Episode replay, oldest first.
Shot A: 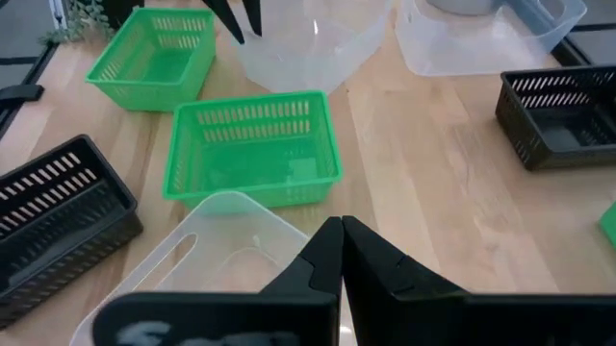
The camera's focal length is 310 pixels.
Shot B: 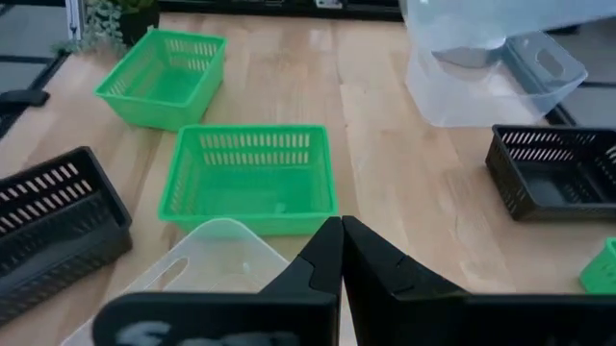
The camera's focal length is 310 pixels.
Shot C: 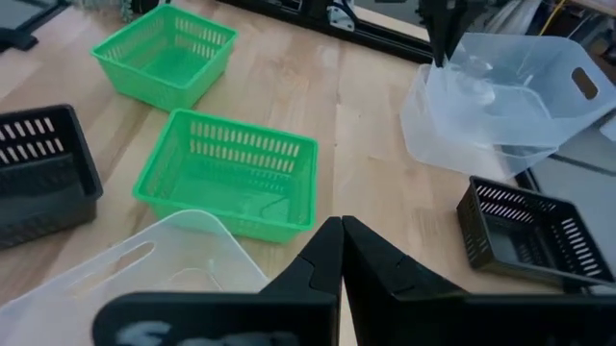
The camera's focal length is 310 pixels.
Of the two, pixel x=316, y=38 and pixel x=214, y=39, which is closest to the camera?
pixel x=214, y=39
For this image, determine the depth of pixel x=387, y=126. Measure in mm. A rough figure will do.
482
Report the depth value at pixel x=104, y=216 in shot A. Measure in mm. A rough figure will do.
303
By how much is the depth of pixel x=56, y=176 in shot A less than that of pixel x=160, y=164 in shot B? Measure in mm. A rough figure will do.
62
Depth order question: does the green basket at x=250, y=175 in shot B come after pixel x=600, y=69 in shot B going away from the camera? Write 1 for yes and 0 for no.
0
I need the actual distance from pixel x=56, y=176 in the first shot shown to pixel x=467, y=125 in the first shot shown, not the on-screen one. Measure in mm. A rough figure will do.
434
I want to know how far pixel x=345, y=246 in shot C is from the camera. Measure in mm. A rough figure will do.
85
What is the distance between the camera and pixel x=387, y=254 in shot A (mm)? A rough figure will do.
75
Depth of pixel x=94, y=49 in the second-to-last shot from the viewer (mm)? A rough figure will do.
490
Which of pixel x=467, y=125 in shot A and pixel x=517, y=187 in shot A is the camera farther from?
pixel x=467, y=125 in shot A
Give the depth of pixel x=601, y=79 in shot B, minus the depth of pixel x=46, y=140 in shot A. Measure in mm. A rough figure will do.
1640
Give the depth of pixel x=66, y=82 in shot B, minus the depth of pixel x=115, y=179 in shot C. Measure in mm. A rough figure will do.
129
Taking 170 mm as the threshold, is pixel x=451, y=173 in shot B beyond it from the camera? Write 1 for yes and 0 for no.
1
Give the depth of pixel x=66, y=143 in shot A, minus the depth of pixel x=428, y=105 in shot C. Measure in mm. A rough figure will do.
-149
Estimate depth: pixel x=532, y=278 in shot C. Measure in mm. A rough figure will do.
348
